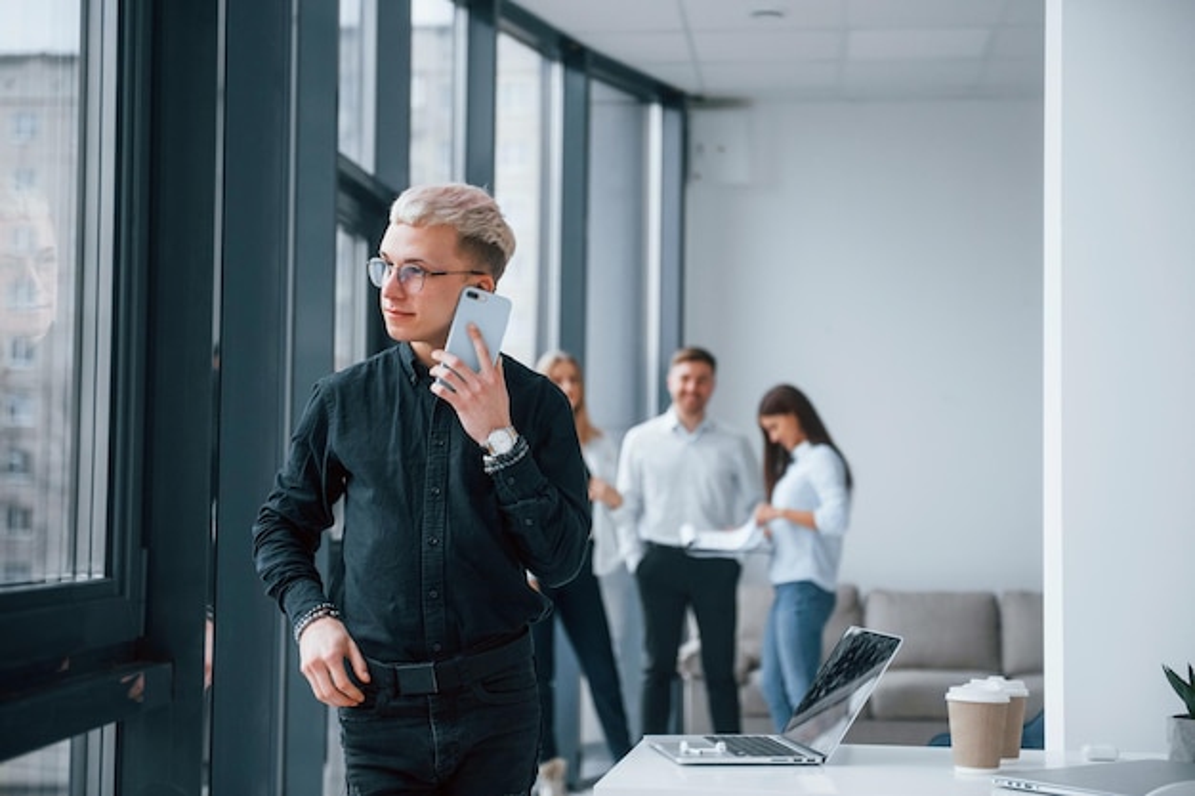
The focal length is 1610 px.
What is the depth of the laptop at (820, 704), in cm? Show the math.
Edges: (677, 763), (902, 638)
Real size ≈ 35.9 cm
Size in pixels = √((902 − 677)² + (763 − 638)²) = 257 px
Depth = focal length × real size ÷ size in pixels = 1610 × 35.9 ÷ 257 = 224.9 cm
